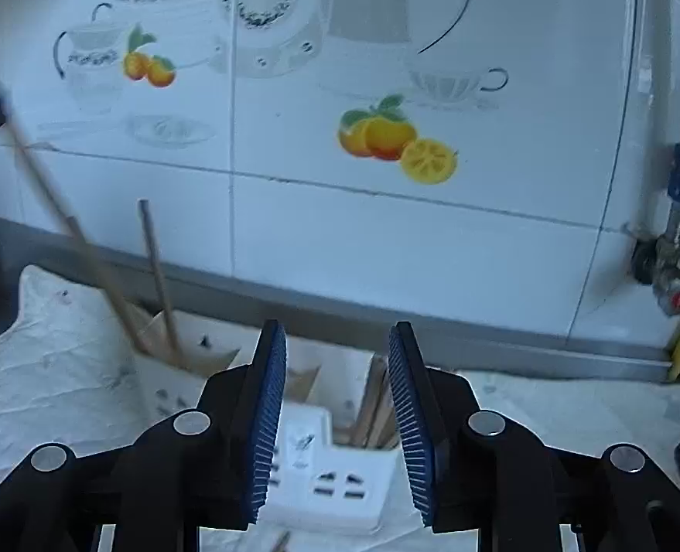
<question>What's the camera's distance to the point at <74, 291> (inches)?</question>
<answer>19.6</answer>
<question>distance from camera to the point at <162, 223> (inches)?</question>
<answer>18.4</answer>
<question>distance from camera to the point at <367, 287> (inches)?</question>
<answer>17.3</answer>
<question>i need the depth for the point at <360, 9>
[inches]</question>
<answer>13.0</answer>
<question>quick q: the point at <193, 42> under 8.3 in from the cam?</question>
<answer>no</answer>
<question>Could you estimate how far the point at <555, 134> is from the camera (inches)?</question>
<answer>13.2</answer>
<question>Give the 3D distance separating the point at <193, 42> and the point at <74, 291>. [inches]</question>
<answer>12.5</answer>
